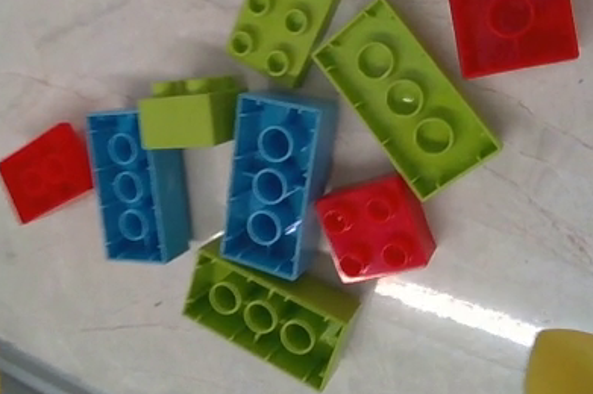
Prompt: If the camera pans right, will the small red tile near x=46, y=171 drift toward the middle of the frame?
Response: no

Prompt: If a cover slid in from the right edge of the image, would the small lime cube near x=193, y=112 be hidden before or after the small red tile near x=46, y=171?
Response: before

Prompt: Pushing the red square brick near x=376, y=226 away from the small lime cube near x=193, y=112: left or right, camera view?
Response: right

